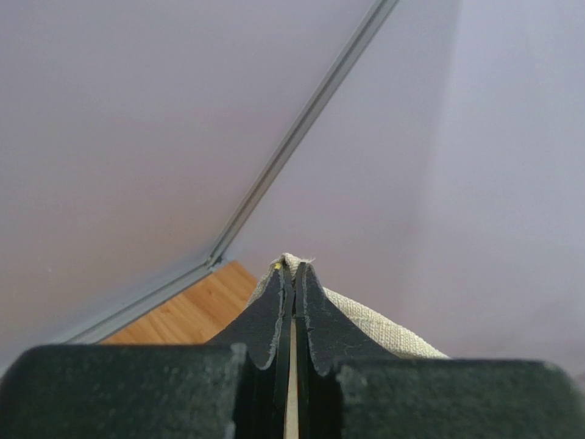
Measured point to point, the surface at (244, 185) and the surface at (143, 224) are 29 cm apart.
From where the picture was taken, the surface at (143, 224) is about 63 cm away.
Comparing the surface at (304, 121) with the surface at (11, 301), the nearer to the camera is the surface at (11, 301).
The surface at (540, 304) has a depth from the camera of 74 cm.
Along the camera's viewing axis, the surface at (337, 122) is 82 cm out.
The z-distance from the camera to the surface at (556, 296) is 73 cm.
